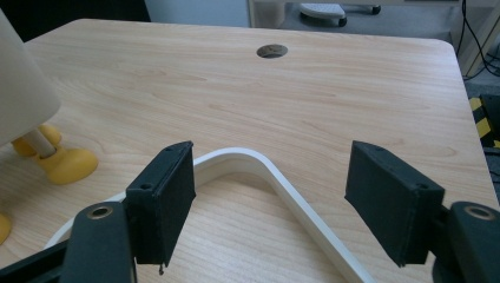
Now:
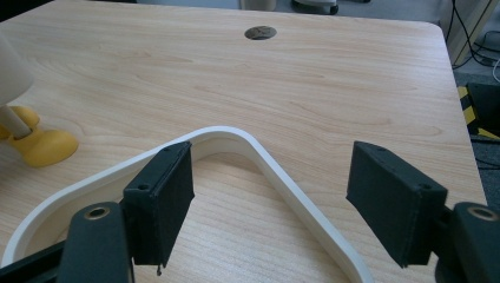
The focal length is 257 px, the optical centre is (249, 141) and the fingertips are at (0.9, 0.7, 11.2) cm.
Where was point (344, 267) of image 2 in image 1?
out of view
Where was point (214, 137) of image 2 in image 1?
[228, 157]
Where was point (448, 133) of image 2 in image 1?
[463, 154]
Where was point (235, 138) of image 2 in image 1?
[249, 158]
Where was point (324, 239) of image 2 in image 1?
[339, 262]
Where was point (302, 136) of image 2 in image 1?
[315, 156]
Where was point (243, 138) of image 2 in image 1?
[256, 158]
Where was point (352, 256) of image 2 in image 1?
[366, 280]
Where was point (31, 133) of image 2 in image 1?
[55, 152]
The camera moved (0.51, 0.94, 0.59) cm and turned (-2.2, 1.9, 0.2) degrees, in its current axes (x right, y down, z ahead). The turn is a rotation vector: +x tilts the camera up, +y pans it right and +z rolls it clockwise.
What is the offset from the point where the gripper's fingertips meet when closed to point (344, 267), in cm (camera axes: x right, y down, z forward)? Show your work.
Same point in image 1: out of view, so can't triangulate
Depth ≈ 15.0 cm
Right of the camera ≈ 5.6 cm
Down from the camera ≈ 7.5 cm
Offset = (right, down, depth) − fingertips = (5.6, 7.5, 15.0) − (0.9, 0.7, 11.2) = (4.7, 6.8, 3.8) cm
Between the fingers? no
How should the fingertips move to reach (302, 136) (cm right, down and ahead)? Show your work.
Same point in image 1: (315, 156)
Lens distortion: small
Without the rotation = (315, 156) rotated by (2.2, -1.9, -0.2) degrees = (306, 146)
Disparity in y = 146 − 136 = 10 px
Pixels from centre = 146 − 141 = 5 px
Depth = (focal length × move down − pixels from centre × move ahead) ÷ disparity = (257 × 0.94 − 5 × 0.59) ÷ 10 = (241.58 − 2.95) ÷ 10 = 238.63 ÷ 10 = 23.9 cm
Right of the camera = (x − centre x) × depth ÷ focal length = (302 − 249) × 23.9 ÷ 257 = 4.9 cm
Down from the camera = (y − centre y) × depth ÷ focal length = (136 − 141) × 23.9 ÷ 257 = -0.5 cm
Offset = (right, down, depth) − fingertips = (4.9, -0.5, 23.9) − (0.9, 0.7, 11.2) = (4.0, -1.2, 12.7) cm
Between the fingers? no
